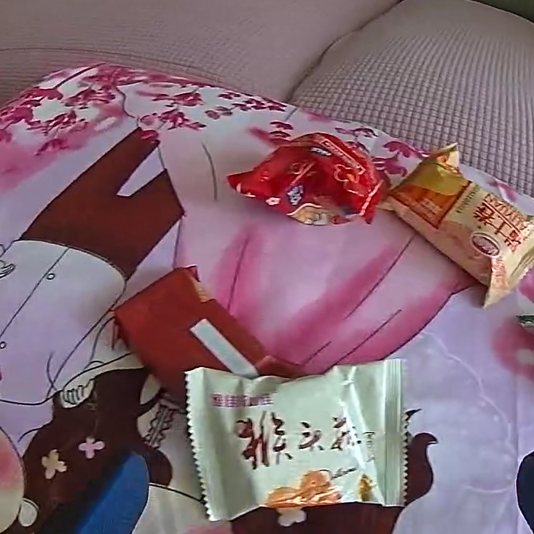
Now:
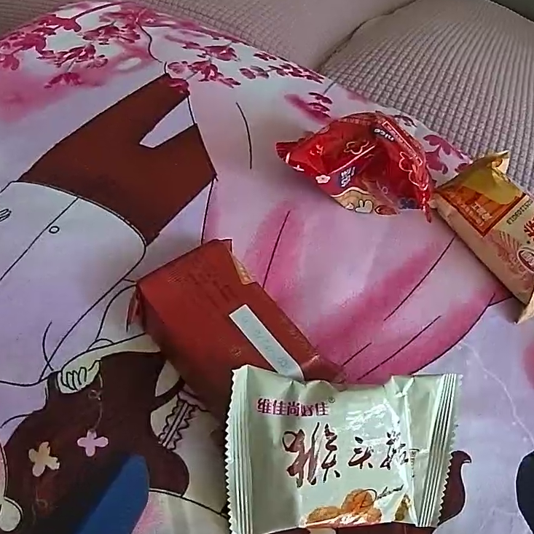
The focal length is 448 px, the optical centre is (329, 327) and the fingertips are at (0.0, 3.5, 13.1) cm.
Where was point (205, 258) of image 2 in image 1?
[167, 284]
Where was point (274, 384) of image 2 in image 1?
[224, 381]
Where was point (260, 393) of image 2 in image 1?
[213, 389]
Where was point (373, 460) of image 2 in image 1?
[323, 442]
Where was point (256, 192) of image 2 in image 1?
[220, 221]
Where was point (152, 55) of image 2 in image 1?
[126, 111]
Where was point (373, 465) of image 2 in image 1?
[324, 447]
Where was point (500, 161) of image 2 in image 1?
[448, 155]
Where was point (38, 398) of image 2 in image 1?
[46, 413]
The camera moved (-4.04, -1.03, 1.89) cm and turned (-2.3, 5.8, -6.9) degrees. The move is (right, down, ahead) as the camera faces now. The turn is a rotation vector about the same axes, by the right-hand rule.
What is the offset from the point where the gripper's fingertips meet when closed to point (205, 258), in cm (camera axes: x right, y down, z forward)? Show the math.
In image 1: (167, 284)
Lens distortion: small
Corrected for the turn = (167, 284) rotated by (2.3, -5.8, 6.9) degrees = (120, 241)
Disparity in x = 120 - 205 = -85 px
Pixels from centre = 120 - 329 = -209 px
Depth = (focal length * move right - pixels from centre * move ahead) / disparity = (448 * (-4.04) - (-209) * 1.89) / (-85) = (-1809.92 - (-395.01)) / (-85) = -1414.91 / (-85) = 16.6 cm
Right of the camera ≈ -4.8 cm
Down from the camera ≈ -2.7 cm
Offset = (right, down, depth) - fingertips = (-4.8, -2.7, 16.6) - (0.0, 3.5, 13.1) = (-4.8, -6.2, 3.5) cm
Would the fingertips close on that exact spot? no
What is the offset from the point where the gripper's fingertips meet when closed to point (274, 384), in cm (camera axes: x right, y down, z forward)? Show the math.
In image 1: (224, 381)
Lens distortion: small
Corrected for the turn = (224, 381) rotated by (2.3, -5.8, 6.9) degrees = (171, 348)
Disparity in x = 171 - 274 = -103 px
Pixels from centre = 171 - 329 = -158 px
Depth = (focal length * move right - pixels from centre * move ahead) / disparity = (448 * (-4.04) - (-158) * 1.89) / (-103) = (-1809.92 - (-298.62)) / (-103) = -1511.3 / (-103) = 14.7 cm
Right of the camera = (x - centre x) * depth / focal length = (274 - 329) * 14.7 / 448 = -1.8 cm
Down from the camera = (y - centre y) * depth / focal length = (384 - 327) * 14.7 / 448 = 1.9 cm
Offset = (right, down, depth) - fingertips = (-1.8, 1.9, 14.7) - (0.0, 3.5, 13.1) = (-1.8, -1.6, 1.6) cm
Would the fingertips close on that exact spot? no
